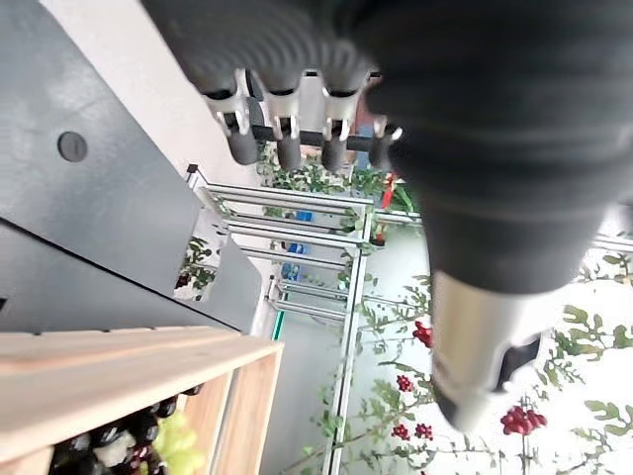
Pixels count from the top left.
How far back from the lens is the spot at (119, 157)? 279 mm.
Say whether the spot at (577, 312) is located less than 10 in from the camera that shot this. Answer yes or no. No.
